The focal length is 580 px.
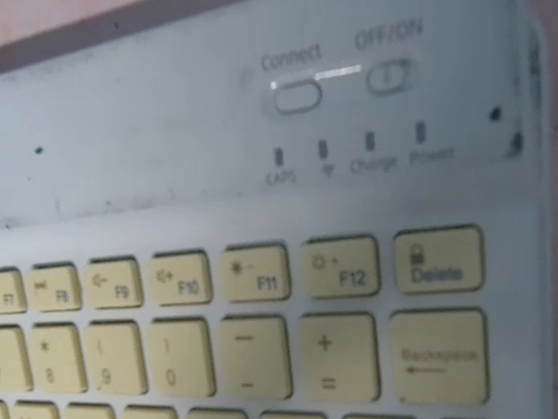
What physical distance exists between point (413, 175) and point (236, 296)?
0.127 ft

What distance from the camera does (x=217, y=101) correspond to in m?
0.109

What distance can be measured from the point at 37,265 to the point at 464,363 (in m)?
0.093

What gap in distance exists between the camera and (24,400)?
5.37 inches

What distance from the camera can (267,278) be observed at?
0.104 meters

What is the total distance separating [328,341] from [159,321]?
0.037 metres

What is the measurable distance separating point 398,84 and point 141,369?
72mm

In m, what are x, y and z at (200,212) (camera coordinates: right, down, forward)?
(-0.014, 0.002, 0.111)

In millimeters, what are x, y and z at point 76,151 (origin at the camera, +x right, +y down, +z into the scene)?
(-40, -9, 125)

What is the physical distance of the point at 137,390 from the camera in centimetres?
11.9

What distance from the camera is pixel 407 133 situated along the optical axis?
0.304 ft

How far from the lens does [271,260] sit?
104 mm

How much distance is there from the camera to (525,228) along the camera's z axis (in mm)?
84

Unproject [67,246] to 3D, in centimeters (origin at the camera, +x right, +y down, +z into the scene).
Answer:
(-4.4, 0.9, 12.7)

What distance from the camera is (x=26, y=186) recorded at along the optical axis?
13.2 cm

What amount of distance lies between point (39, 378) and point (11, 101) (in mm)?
56

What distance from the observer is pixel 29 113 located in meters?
0.130

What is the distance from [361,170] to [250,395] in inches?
1.73
